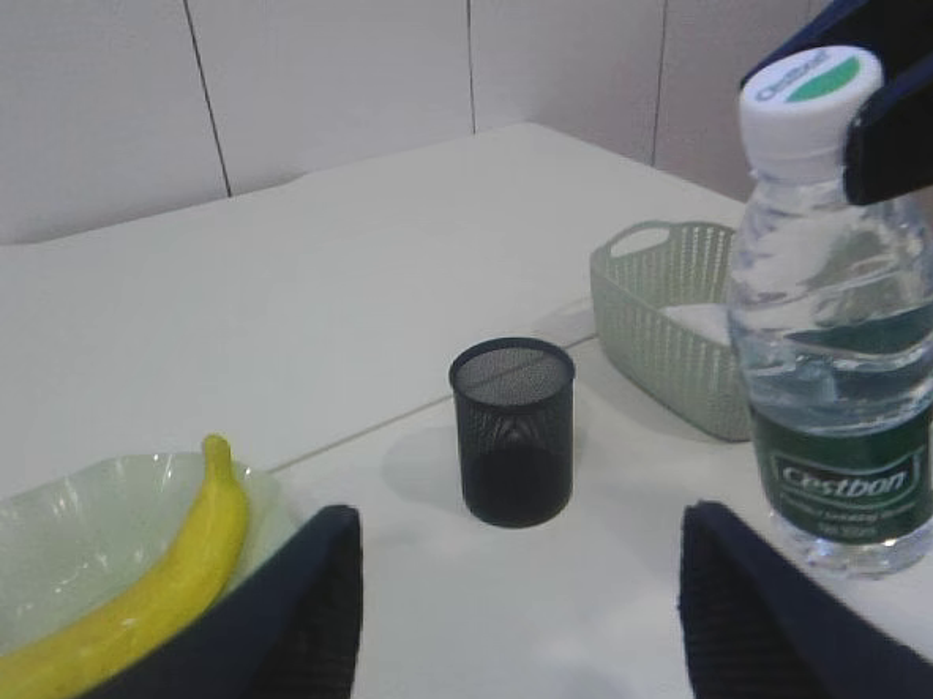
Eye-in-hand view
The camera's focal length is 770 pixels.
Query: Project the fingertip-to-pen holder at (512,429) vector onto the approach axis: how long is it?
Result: 0.334 metres
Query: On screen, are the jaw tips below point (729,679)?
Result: no
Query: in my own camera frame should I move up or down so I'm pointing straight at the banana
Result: down
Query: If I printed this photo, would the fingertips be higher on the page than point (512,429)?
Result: no
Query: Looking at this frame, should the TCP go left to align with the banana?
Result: yes
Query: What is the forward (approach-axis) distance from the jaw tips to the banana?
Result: 0.266 metres
